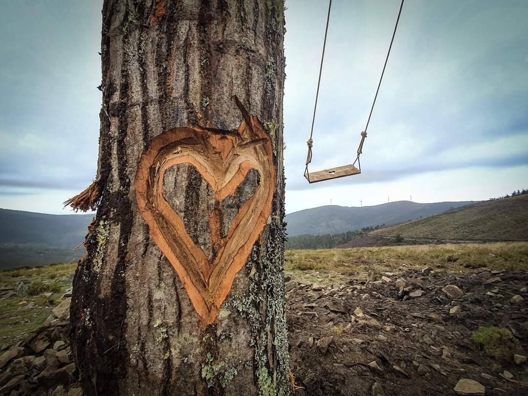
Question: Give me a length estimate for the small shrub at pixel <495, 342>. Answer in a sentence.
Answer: At full length, the small shrub at pixel <495, 342> measures close to 0.36 metres.

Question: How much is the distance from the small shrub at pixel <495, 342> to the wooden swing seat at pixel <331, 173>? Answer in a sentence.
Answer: From the small shrub at pixel <495, 342> to the wooden swing seat at pixel <331, 173> it is 1.90 metres.

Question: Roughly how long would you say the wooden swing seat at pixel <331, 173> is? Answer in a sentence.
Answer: Lengthwise, the wooden swing seat at pixel <331, 173> comes in at around 0.54 metres.

